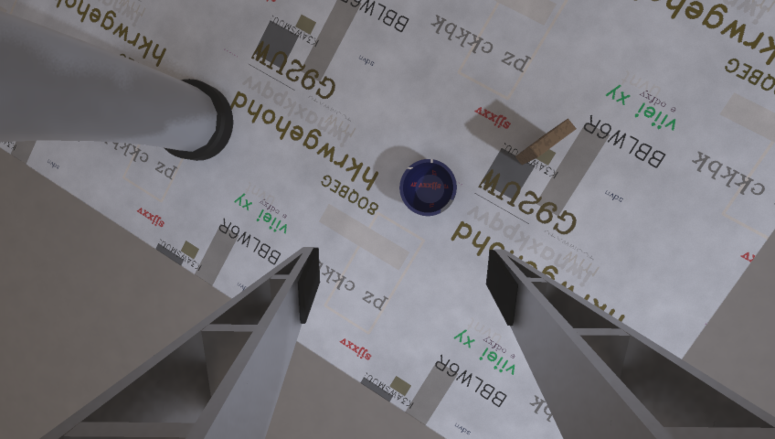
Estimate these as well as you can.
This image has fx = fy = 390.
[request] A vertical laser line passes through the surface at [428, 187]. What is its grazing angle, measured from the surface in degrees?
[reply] 90
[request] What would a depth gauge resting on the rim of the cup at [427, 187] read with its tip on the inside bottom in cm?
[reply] 4.0
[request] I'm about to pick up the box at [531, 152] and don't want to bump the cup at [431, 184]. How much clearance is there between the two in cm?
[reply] 6.6
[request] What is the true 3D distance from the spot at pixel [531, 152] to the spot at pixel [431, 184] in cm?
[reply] 11.2
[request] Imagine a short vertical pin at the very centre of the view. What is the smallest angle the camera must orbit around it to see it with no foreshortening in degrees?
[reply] 81
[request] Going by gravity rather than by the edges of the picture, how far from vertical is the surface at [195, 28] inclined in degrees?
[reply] 90
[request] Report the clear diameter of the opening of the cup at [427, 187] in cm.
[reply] 4.9
